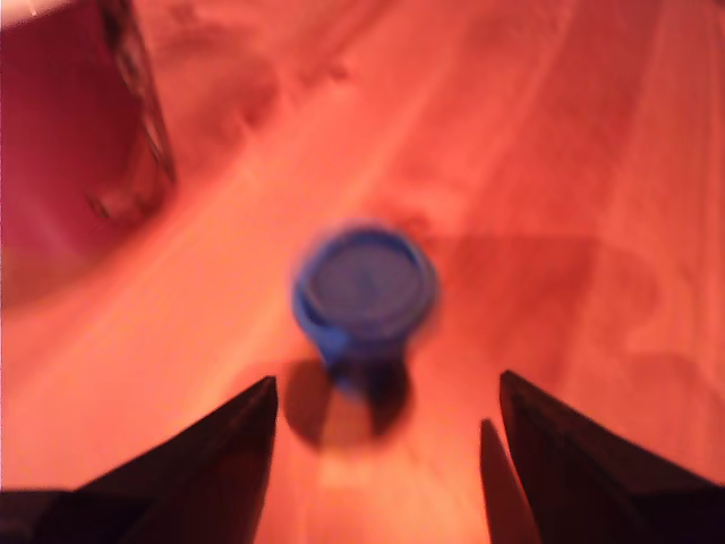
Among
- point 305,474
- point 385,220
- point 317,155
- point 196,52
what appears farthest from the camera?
point 196,52

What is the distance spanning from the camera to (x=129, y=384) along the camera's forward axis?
146 millimetres

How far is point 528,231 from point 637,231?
39 millimetres

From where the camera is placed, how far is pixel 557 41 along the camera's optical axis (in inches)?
10.58

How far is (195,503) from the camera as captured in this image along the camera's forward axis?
0.085 metres

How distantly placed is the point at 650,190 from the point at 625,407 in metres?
0.096

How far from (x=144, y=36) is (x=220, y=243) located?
0.157 m

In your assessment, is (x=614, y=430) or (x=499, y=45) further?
(x=499, y=45)

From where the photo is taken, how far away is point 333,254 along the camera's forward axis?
0.409ft

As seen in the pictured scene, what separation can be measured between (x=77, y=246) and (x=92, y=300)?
2.1 centimetres

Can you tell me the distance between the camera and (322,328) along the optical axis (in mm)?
114

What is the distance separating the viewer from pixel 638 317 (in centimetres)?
16.2

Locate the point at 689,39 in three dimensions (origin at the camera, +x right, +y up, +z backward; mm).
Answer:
(172, 127, -273)

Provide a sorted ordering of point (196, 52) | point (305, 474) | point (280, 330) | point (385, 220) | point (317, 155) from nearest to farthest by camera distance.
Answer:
point (305, 474), point (280, 330), point (385, 220), point (317, 155), point (196, 52)

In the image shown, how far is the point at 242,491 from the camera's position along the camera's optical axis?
104 mm

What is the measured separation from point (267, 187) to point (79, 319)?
0.260 ft

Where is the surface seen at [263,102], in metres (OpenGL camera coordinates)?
(-0.046, 0.079, -0.232)

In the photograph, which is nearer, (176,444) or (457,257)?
(176,444)

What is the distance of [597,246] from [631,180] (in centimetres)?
4.2

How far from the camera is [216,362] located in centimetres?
15.1

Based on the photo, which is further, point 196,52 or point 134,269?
point 196,52

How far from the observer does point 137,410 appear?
141 millimetres

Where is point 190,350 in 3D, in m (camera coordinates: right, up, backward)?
(-0.052, -0.022, -0.153)
